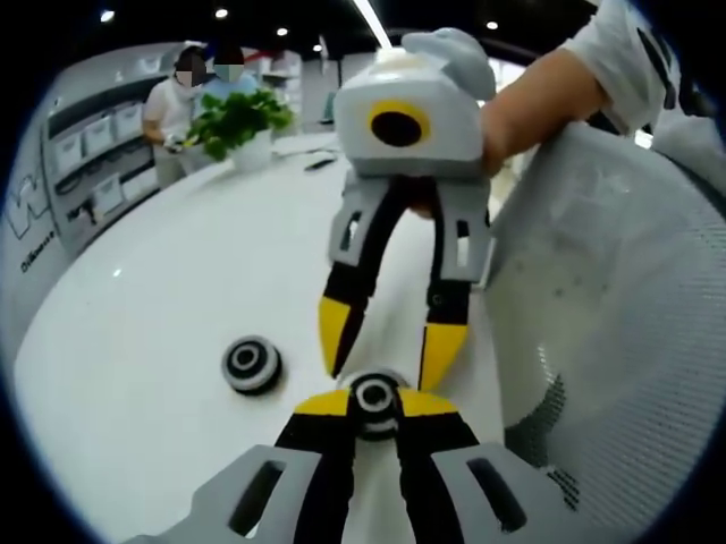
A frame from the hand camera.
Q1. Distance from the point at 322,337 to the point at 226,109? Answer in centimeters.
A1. Around 77.4 centimeters, point to point.

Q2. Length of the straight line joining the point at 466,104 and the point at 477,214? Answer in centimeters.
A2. Approximately 5.9 centimeters.

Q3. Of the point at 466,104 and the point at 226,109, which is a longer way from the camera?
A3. My answer is the point at 226,109.

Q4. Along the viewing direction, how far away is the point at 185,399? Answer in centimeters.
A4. Somewhere near 12.3 centimeters.

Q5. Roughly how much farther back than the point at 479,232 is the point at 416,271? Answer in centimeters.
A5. The gap is 11.6 centimeters.

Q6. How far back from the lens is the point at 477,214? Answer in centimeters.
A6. Roughly 11.9 centimeters.

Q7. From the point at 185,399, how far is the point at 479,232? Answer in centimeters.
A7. My estimate is 22.7 centimeters.

